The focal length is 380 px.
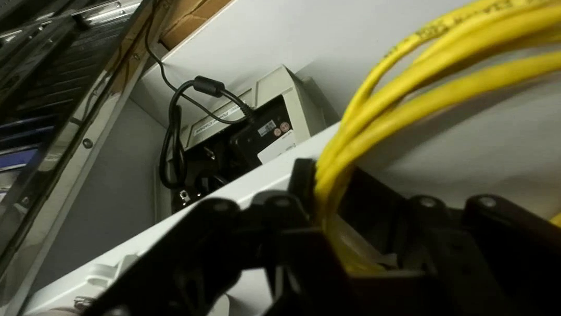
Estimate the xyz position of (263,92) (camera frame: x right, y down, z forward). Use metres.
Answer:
(-0.022, -0.082, 0.482)

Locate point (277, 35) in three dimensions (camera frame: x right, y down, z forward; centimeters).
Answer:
(-0.5, -15.3, 48.1)

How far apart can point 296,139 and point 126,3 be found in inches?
14.98

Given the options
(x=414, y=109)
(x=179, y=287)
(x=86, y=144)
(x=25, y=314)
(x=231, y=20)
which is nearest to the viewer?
(x=179, y=287)

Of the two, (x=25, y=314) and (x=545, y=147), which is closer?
(x=545, y=147)

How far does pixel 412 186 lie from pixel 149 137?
0.431m

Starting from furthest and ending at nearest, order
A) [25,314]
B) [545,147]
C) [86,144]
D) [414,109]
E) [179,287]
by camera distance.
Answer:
[86,144] → [25,314] → [545,147] → [414,109] → [179,287]

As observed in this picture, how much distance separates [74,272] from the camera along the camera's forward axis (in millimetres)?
241

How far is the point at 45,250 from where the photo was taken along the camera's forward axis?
295 millimetres

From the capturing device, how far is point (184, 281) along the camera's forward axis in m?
0.090

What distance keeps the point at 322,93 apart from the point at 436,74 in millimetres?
421

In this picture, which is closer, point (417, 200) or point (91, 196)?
point (417, 200)

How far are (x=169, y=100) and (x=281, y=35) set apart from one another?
0.181 m

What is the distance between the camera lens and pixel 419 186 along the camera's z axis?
174 millimetres

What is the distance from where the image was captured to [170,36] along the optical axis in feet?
1.838

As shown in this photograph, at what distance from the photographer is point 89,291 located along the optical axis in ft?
0.758

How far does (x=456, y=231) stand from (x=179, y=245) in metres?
0.075

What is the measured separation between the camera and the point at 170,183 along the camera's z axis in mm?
469

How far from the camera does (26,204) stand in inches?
11.82

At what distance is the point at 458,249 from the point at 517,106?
7.6 cm

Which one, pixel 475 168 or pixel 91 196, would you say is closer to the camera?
pixel 475 168

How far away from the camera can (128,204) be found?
1.415 feet

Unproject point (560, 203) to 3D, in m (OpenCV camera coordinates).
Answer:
(0.128, 0.021, 0.181)
